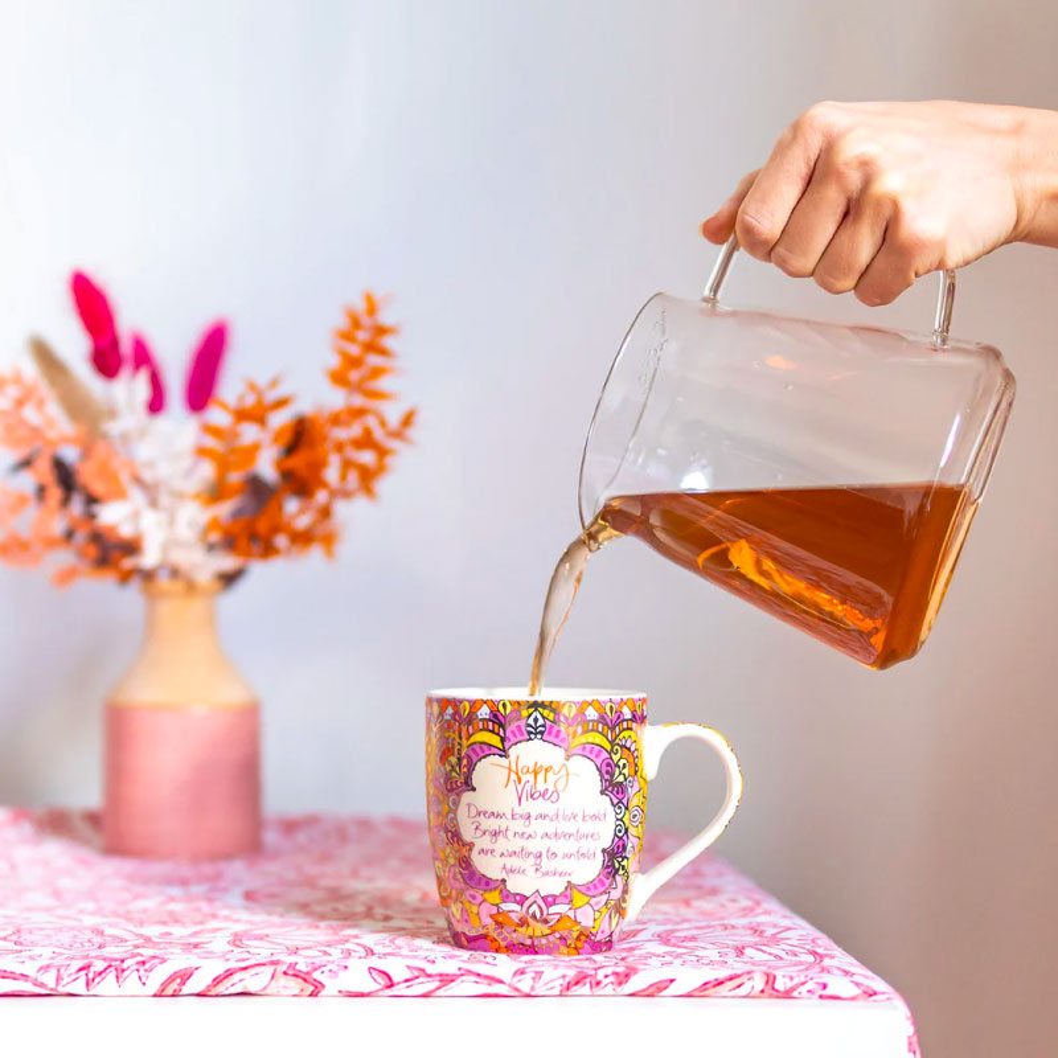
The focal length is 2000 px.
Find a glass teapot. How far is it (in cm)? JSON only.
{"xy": [798, 459], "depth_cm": 85.6}
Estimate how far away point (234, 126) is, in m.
1.363
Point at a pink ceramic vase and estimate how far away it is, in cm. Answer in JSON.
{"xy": [183, 739], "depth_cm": 114.5}
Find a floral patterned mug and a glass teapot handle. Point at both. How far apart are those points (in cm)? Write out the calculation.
Floral patterned mug: pixel (550, 815), depth ≈ 85.6 cm
Glass teapot handle: pixel (940, 299), depth ≈ 88.3 cm
Difference across the image ≈ 28.2 cm
Depth difference = 88.3 − 85.6 = 2.7 cm
Straight-line distance = √(difference across the image² + depth difference²) = √(28.2² + 2.7²) = 28.3 cm
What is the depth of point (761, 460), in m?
0.860
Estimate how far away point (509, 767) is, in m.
0.859
